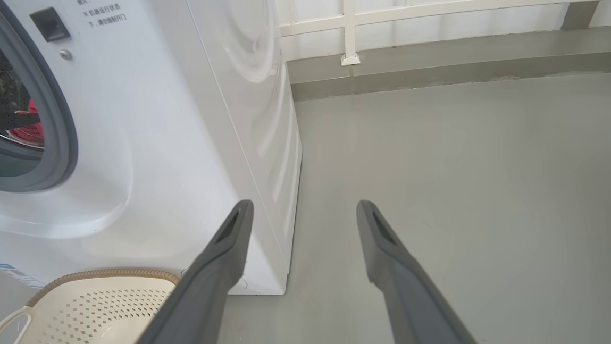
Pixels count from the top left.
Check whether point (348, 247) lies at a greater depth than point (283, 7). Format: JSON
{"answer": false}

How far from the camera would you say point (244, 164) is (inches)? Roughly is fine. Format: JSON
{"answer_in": 11}

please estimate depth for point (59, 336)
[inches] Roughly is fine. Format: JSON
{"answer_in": 16}

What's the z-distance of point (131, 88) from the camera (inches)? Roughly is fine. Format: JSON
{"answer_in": 7}

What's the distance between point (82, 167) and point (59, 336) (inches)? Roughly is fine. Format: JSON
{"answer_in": 13}

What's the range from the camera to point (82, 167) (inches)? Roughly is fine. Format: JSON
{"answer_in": 11}

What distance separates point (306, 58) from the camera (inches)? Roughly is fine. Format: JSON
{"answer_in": 41}

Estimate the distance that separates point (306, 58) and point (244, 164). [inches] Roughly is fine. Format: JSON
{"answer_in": 35}

